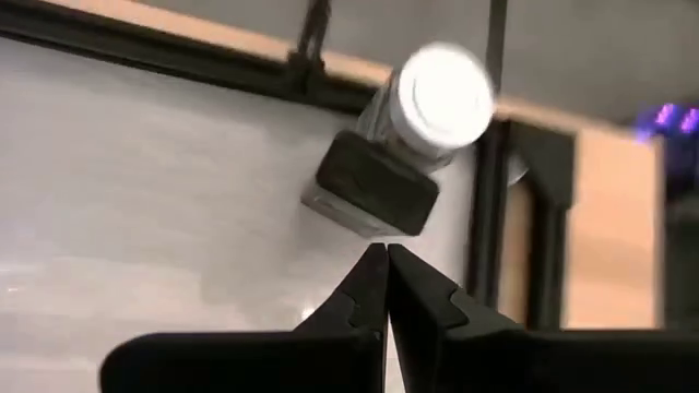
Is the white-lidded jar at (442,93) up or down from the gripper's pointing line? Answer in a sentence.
In the gripper's own frame, pointing straight at the white-lidded jar at (442,93) requires the gripper to move up.
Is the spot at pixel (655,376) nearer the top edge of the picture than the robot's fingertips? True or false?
False.
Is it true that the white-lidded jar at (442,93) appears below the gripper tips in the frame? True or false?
False.
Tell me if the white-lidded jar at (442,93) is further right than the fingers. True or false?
true
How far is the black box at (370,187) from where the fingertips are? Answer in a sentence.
The distance from the fingertips to the black box at (370,187) is 2.7 inches.
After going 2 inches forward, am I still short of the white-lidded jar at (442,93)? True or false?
true
